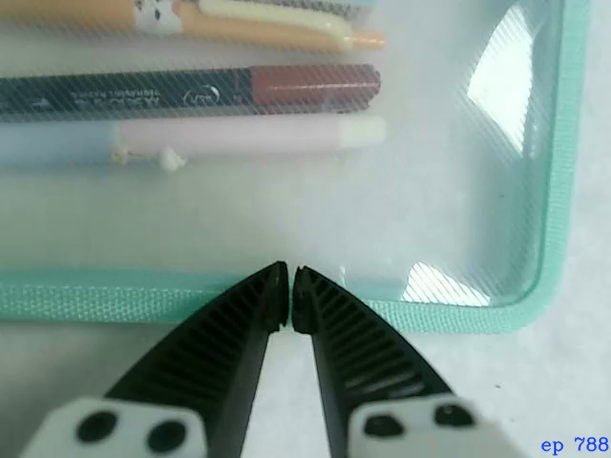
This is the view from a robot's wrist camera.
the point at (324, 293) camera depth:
124 mm
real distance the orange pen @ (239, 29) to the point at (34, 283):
109 mm
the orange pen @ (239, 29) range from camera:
153 mm
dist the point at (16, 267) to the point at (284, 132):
101 mm
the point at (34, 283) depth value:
138 mm
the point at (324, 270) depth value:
162 mm
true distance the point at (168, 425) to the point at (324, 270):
95 mm
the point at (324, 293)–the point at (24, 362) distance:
104 mm
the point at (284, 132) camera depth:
156 mm
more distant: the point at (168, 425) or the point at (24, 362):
the point at (24, 362)
